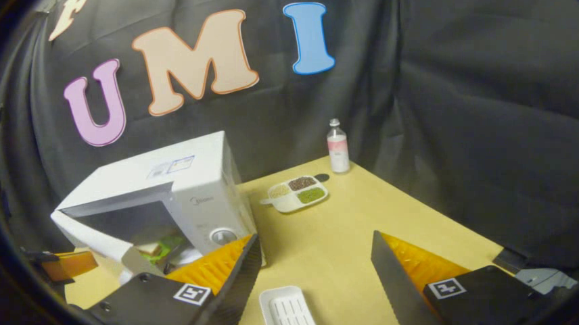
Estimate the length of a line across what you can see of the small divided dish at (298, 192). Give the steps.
True size ≈ 17.7 cm
Opposite edges: (265, 204), (322, 185)
Size in pixels = √((322 - 265)² + (204 - 185)²) = 60 px
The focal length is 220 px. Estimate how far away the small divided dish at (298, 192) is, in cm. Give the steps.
Distance from the camera = focal length · true size / size in pixels = 220 · 17.7 / 60 = 64.9 cm
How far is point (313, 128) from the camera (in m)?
0.77
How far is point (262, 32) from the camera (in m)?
0.58
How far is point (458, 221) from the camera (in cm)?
80.9
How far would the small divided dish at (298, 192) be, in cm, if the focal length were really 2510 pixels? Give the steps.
Distance from the camera = focal length · true size / size in pixels = 2510 · 17.7 / 60 = 740.5 cm
